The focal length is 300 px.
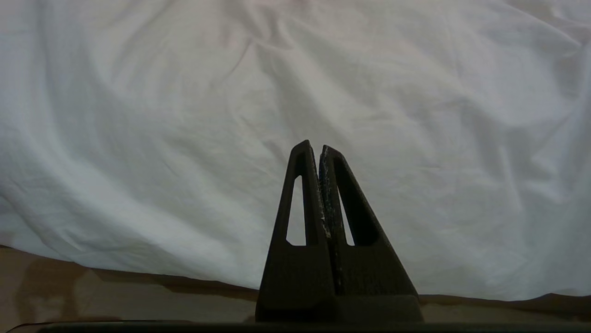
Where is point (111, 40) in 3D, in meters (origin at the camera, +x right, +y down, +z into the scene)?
(-0.205, -0.141, 0.321)

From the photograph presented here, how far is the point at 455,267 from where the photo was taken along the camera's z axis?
0.32 metres

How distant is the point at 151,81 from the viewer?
11.79 inches

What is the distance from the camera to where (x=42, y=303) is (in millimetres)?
709

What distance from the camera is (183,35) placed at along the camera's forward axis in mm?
338

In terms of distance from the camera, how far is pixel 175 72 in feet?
1.00

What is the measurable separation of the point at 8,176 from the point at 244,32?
0.28 meters

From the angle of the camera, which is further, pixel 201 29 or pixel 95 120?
pixel 201 29

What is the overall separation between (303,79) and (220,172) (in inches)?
5.03

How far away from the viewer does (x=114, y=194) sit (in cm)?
29.1

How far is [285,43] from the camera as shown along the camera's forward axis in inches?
12.93

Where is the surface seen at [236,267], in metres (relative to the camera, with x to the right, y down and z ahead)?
(-0.066, 0.106, 0.317)

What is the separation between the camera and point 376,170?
29.2 cm

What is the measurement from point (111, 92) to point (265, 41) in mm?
168

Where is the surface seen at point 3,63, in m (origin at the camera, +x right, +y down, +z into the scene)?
(-0.298, -0.106, 0.296)

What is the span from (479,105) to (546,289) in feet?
0.77

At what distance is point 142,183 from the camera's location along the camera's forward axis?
29.6 cm

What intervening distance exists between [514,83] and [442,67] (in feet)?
0.25

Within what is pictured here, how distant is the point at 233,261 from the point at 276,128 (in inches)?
5.84
